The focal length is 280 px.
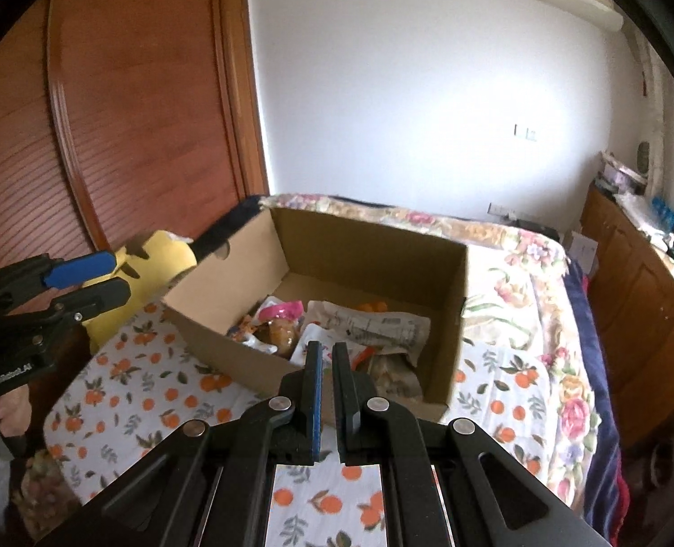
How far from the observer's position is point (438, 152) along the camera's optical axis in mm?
1656

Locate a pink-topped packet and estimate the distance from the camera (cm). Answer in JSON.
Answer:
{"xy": [281, 312], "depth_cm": 35.7}

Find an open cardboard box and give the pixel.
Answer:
(223, 326)

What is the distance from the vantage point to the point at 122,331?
0.37 m

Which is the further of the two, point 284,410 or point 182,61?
point 182,61

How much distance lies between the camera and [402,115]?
1589 mm

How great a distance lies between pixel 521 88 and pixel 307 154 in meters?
1.66

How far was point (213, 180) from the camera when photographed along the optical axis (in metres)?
1.00

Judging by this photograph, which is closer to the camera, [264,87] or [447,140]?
[447,140]

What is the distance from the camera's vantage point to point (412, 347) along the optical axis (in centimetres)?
32.0

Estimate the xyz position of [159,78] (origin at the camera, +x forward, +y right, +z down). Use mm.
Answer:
(597, -573, -648)

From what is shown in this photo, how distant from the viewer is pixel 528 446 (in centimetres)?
22.2

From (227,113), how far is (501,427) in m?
1.27

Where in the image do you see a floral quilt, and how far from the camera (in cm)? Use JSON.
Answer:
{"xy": [524, 276], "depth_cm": 86.1}

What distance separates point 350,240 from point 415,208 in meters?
1.73

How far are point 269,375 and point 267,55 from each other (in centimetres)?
222.8

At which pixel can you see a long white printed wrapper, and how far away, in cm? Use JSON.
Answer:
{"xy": [375, 323], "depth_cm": 34.6}

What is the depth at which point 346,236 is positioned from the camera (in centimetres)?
39.8

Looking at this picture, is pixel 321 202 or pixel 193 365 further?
pixel 321 202

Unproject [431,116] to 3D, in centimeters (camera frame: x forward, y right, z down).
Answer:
(152.1, 62.4, -102.3)

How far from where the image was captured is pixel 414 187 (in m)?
1.88
